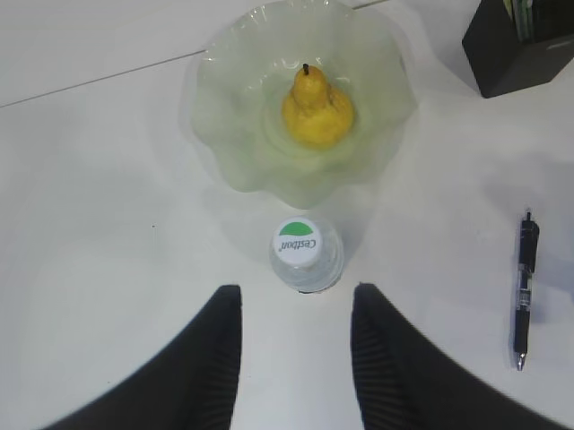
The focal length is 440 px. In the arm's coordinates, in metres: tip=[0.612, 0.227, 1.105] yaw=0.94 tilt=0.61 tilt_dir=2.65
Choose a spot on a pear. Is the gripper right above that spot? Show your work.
Pear: pixel (317, 109)
Going straight down, the gripper lands at: (323, 310)
Offset right in the picture ≈ -0.002 m
Offset up in the picture ≈ 0.183 m
Picture right, in the arm's axes = (cos(yaw), sin(yaw)) = (cos(0.94), sin(0.94)) = (0.590, 0.808)
Picture up, in the arm's axes = (-sin(yaw), cos(yaw)) = (-0.808, 0.590)
Move = offset right * picture right + offset up * picture up = -0.002 * (0.590, 0.808) + 0.183 * (-0.808, 0.590) = (-0.149, 0.106) m
Target = tip + move = (0.612, 0.227) + (-0.149, 0.106) = (0.463, 0.333) m
Distance to move = sqrt((-0.149)^2 + 0.106^2) = 0.183 m
Lined up (within 0.02 m)? 0.183 >= 0.02, so no
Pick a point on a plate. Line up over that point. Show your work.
Plate: pixel (234, 143)
Going straight down, the gripper lands at: (323, 310)
Offset right in the picture ≈ -0.089 m
Offset up in the picture ≈ 0.166 m
Picture right, in the arm's axes = (cos(yaw), sin(yaw)) = (cos(0.94), sin(0.94)) = (0.590, 0.808)
Picture up, in the arm's axes = (-sin(yaw), cos(yaw)) = (-0.808, 0.590)
Move = offset right * picture right + offset up * picture up = -0.089 * (0.590, 0.808) + 0.166 * (-0.808, 0.590) = (-0.187, 0.026) m
Target = tip + move = (0.612, 0.227) + (-0.187, 0.026) = (0.425, 0.253) m
Distance to move = sqrt((-0.187)^2 + 0.026^2) = 0.189 m
Lined up before moving (within 0.02 m)? 0.189 >= 0.02, so no
